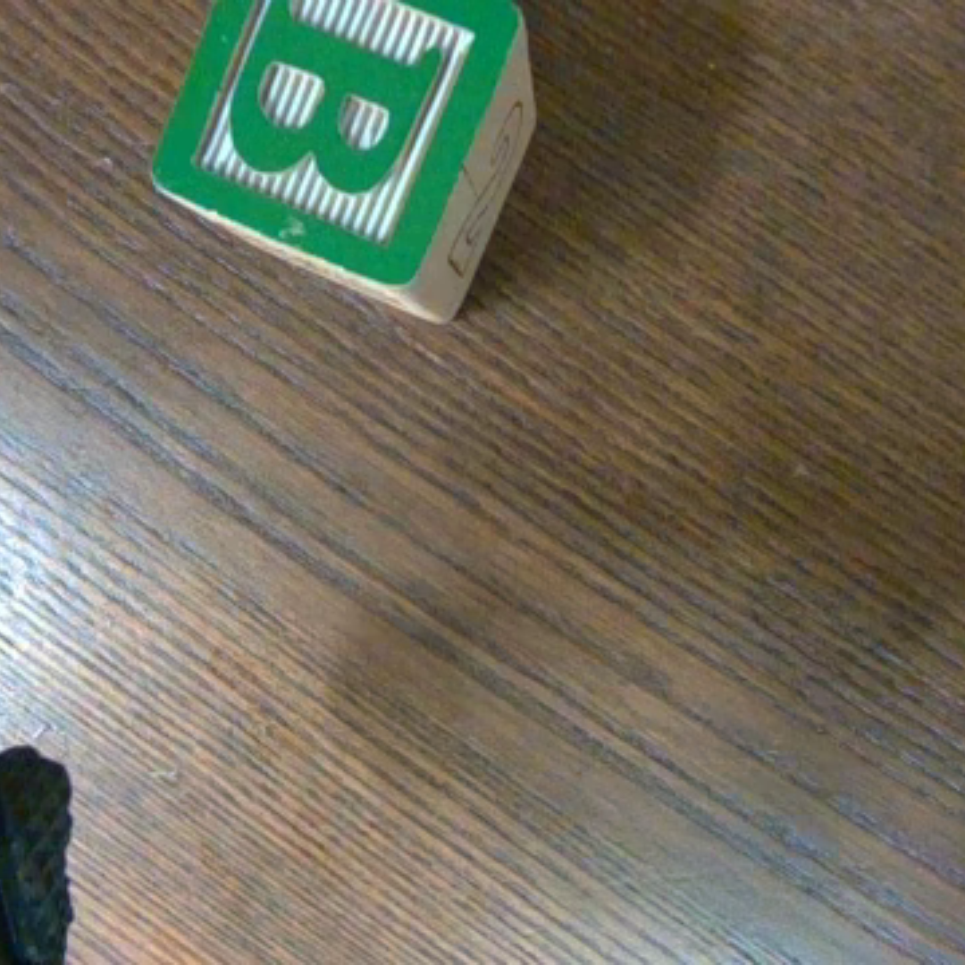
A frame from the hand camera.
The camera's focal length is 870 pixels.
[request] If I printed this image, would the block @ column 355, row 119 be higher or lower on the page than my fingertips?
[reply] Higher
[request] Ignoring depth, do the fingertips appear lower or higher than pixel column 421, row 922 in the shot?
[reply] Higher
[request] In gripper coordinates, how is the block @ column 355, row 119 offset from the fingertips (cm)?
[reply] Left: 1.4 centimetres, up: 6.6 centimetres, forward: 2.9 centimetres
